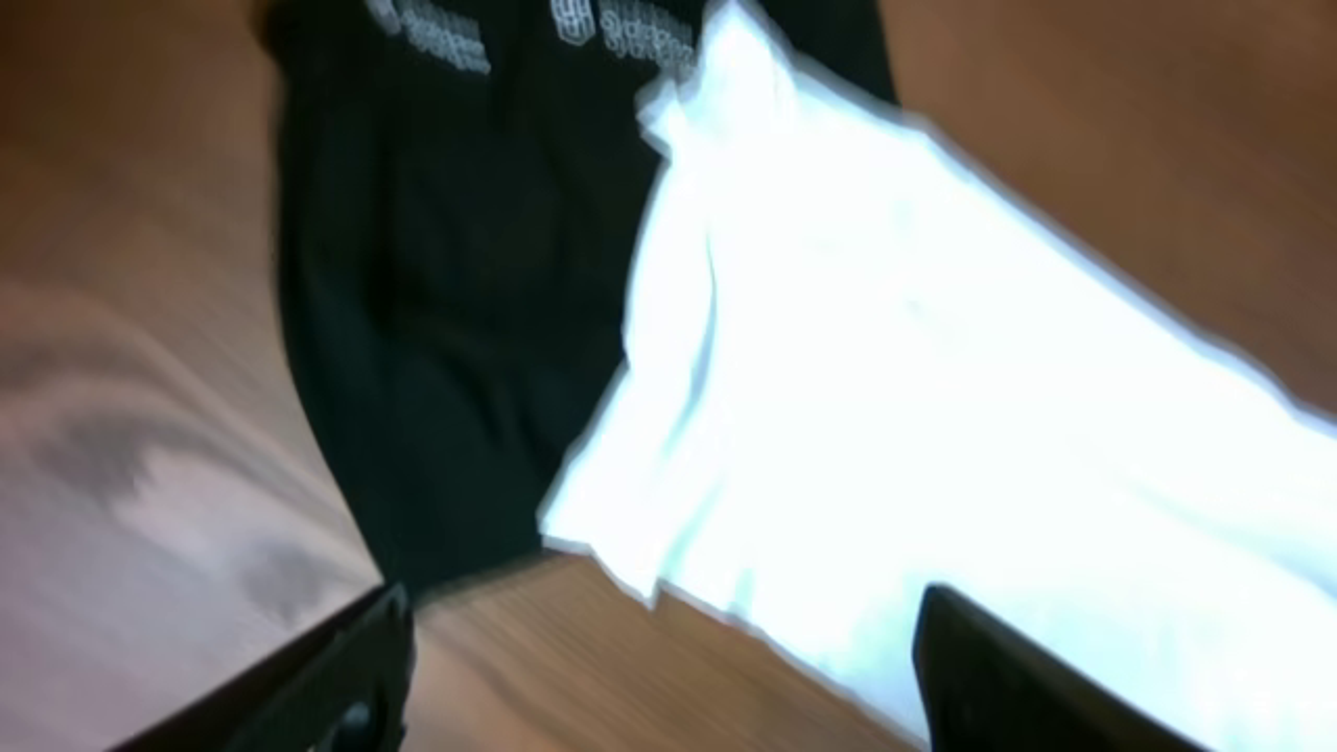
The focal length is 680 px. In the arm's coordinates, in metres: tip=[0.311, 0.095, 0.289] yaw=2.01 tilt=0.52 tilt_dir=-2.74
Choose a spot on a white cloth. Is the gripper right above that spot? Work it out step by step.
White cloth: pixel (911, 410)
Where the gripper would land: (656, 467)
Error right in the picture: about 0.151 m
Error up in the picture: about 0.034 m
Picture right, in the arm's axes = (cos(yaw), sin(yaw)) = (cos(2.01), sin(2.01)) = (-0.425, 0.905)
Picture up, in the arm's axes = (-sin(yaw), cos(yaw)) = (-0.905, -0.425)
Move = error right * picture right + error up * picture up = 0.151 * (-0.425, 0.905) + 0.034 * (-0.905, -0.425) = (-0.095, 0.122) m
New position = tip + move = (0.311, 0.095) + (-0.095, 0.122) = (0.216, 0.217) m
Length of the move = sqrt((-0.095)^2 + 0.122^2) = 0.155 m
Lined up (within 0.02 m)? 0.155 >= 0.02, so no
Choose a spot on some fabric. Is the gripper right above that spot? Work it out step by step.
Fabric: pixel (466, 157)
Where the gripper would land: (656, 467)
Error right in the picture: about -0.114 m
Error up in the picture: about 0.180 m
Picture right, in the arm's axes = (cos(yaw), sin(yaw)) = (cos(2.01), sin(2.01)) = (-0.425, 0.905)
Picture up, in the arm's axes = (-sin(yaw), cos(yaw)) = (-0.905, -0.425)
Move = error right * picture right + error up * picture up = -0.114 * (-0.425, 0.905) + 0.180 * (-0.905, -0.425) = (-0.114, -0.180) m
New position = tip + move = (0.311, 0.095) + (-0.114, -0.180) = (0.197, -0.085) m
Length of the move = sqrt((-0.114)^2 + (-0.180)^2) = 0.213 m
Lined up (within 0.02 m)? 0.213 >= 0.02, so no
